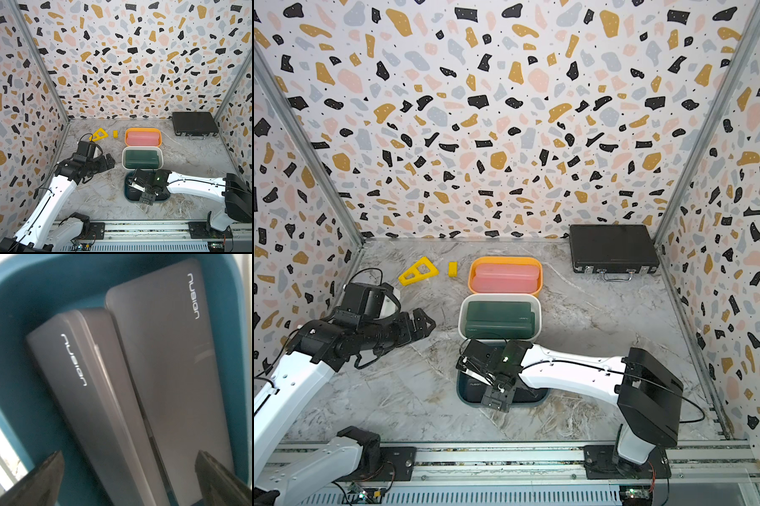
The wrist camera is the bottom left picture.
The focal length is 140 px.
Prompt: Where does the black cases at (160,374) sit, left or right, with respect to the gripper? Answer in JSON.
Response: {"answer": "right"}

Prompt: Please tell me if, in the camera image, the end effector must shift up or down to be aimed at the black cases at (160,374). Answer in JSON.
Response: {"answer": "up"}

